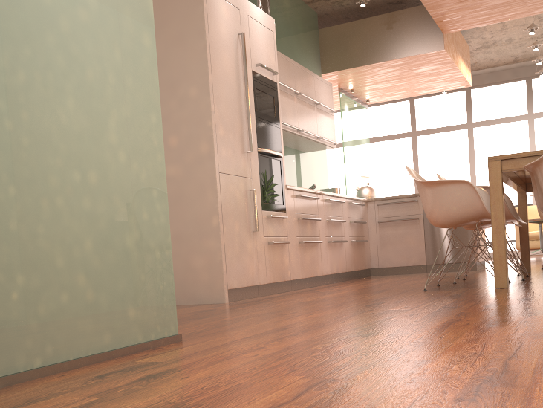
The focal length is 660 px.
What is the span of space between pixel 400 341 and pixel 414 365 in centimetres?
44

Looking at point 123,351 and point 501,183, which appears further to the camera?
point 501,183

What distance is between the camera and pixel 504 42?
35.3 ft

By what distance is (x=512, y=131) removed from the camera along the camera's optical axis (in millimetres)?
11942

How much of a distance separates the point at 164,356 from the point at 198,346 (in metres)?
0.20

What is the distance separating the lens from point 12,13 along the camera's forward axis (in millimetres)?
1856

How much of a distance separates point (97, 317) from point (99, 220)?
307mm

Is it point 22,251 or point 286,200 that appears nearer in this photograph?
point 22,251

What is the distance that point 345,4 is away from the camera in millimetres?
8637

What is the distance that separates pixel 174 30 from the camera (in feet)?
15.5

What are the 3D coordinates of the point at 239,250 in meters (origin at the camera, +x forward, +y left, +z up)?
(4.72, 0.23, -0.33)

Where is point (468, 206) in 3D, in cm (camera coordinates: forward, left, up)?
(426, -126, -2)

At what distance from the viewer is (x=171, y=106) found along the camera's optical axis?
4.71 meters

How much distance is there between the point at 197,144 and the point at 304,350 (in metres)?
2.87

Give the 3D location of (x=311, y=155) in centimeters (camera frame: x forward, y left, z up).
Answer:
(819, -49, 58)

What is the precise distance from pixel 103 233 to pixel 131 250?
147 millimetres

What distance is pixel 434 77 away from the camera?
30.8 feet

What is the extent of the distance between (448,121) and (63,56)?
1116 centimetres

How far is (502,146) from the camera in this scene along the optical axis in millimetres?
12001

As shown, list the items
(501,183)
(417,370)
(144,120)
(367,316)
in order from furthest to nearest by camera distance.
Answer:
1. (501,183)
2. (367,316)
3. (144,120)
4. (417,370)

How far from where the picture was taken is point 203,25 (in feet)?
15.2

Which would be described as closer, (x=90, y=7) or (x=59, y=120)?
(x=59, y=120)

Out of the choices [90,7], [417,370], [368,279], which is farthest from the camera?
[368,279]
